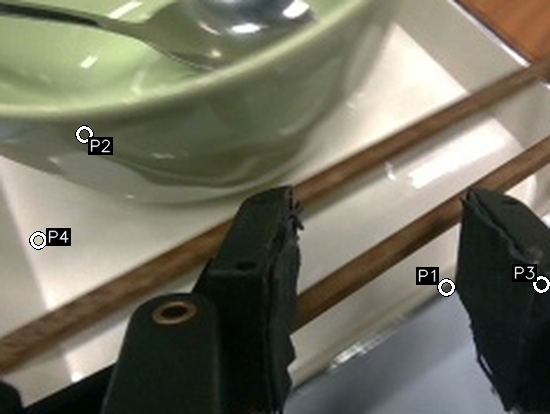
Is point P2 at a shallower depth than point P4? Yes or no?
Yes.
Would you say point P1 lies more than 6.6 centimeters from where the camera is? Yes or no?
Yes.
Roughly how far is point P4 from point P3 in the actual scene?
13.1 centimeters.
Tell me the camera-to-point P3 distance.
6.6 centimeters.
